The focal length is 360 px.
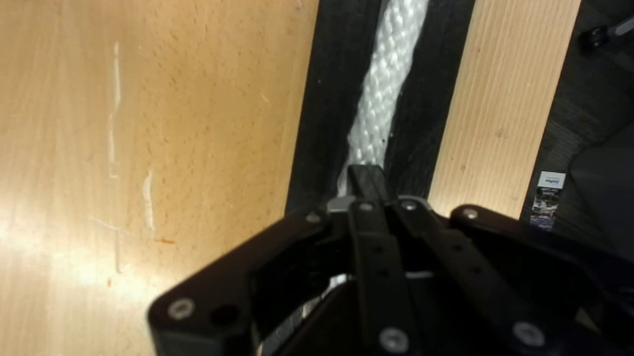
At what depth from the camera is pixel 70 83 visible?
206 mm

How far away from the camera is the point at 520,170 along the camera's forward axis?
240 mm

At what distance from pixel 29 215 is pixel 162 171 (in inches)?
3.24

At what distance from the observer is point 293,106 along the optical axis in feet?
0.720

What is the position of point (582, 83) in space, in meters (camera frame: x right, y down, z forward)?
(0.829, -0.303, 1.145)

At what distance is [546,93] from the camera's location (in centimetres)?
23.2

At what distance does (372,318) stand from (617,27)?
4.481 feet

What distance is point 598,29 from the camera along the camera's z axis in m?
1.080

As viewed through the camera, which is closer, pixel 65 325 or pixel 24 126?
pixel 24 126

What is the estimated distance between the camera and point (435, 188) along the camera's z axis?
23.7 cm

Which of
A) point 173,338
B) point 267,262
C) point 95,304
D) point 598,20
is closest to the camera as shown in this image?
point 173,338

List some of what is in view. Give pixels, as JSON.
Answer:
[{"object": "white braided rope", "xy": [389, 68]}]

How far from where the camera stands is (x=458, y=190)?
0.239m

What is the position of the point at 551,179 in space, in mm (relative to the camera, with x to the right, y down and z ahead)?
(768, 0, 1201)

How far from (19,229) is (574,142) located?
140.4 cm

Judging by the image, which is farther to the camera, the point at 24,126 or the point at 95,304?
the point at 95,304

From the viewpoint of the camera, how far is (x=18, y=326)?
0.753 ft

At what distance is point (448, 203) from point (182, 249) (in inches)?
6.86
